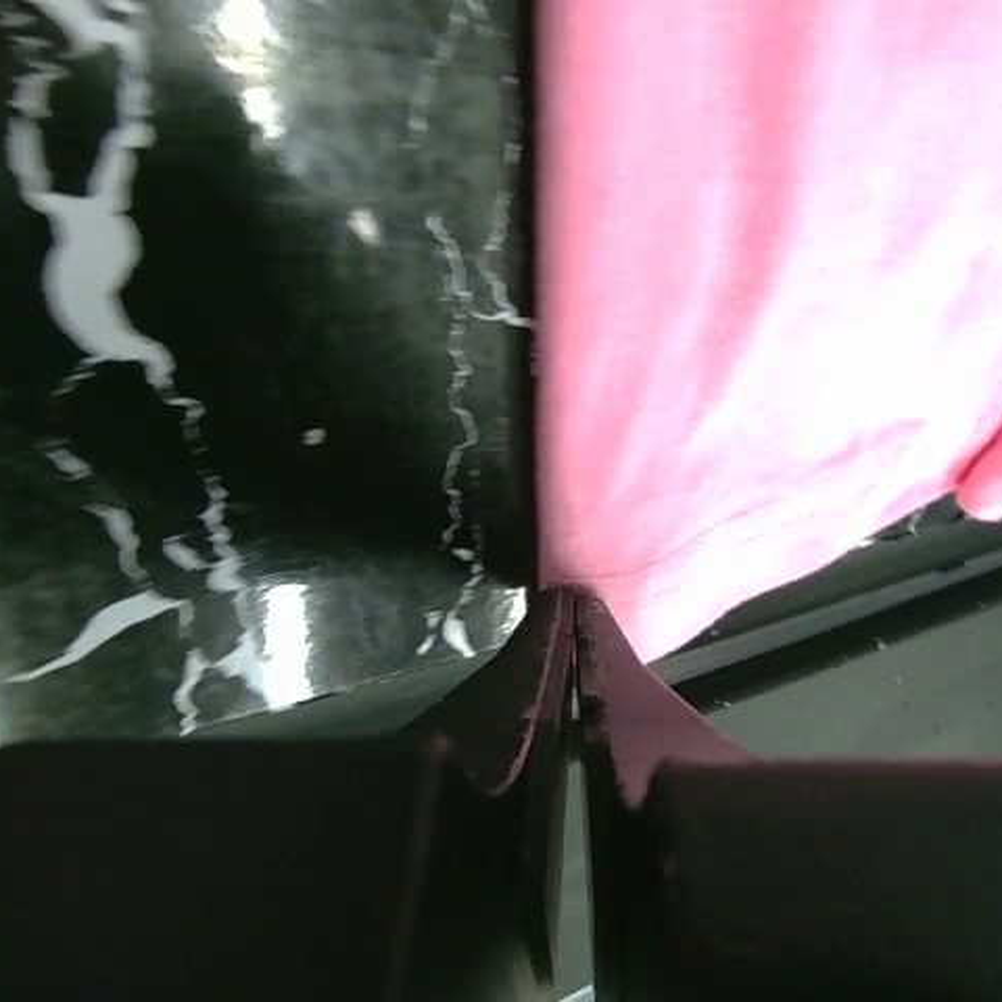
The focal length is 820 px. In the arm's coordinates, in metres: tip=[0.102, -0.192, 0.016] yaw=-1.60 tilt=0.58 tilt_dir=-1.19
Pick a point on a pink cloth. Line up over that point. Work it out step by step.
Pink cloth: at (879, 255)
Where the gripper would land: (549, 584)
Error right in the picture ~ 0.063 m
Error up in the picture ~ 0.055 m
Picture right, in the arm's axes = (cos(yaw), sin(yaw)) = (cos(-1.60), sin(-1.60)) = (-0.029, -1.000)
Picture up, in the arm's axes = (-sin(yaw), cos(yaw)) = (1.000, -0.029)
Move = error right * picture right + error up * picture up = 0.063 * (-0.029, -1.000) + 0.055 * (1.000, -0.029) = (0.053, -0.065) m
Goal = tip + move = (0.102, -0.192) + (0.053, -0.065) = (0.155, -0.257) m
Distance to move = sqrt(0.053**2 + (-0.065)**2) = 0.084 m
Already lined up (within 0.02 m)? 0.084 >= 0.02, so no
